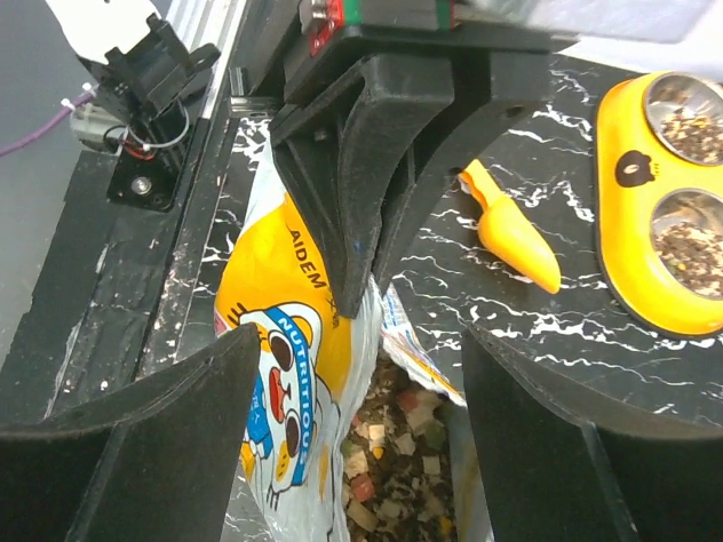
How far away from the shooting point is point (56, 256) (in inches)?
18.27

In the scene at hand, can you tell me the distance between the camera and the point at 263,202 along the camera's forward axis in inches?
9.19

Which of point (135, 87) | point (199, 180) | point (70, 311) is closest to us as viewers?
point (135, 87)

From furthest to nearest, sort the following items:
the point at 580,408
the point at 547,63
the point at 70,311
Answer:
the point at 70,311
the point at 547,63
the point at 580,408

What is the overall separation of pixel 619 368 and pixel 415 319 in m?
0.241

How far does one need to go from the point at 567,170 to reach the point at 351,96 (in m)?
0.539

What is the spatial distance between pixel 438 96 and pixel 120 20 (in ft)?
1.239

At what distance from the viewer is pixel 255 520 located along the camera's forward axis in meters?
0.414

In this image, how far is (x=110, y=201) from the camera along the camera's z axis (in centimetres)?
48.8

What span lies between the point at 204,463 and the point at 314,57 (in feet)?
0.320

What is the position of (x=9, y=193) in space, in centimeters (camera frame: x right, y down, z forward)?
(-37.8, -8.3, 47.8)

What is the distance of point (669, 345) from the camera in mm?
520

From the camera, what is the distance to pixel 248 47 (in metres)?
0.574

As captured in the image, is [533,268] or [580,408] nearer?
[580,408]

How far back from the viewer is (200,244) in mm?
493

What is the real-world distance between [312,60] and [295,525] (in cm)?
22.7

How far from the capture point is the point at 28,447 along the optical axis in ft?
0.153

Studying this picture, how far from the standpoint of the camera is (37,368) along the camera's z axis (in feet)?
1.411

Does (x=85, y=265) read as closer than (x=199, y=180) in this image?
Yes

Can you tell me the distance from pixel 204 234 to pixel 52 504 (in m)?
0.466

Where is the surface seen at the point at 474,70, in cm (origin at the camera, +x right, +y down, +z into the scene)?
(2.9, -5.1, 11.3)

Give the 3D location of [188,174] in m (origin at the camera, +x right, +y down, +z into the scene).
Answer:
(-0.197, -0.110, 0.511)
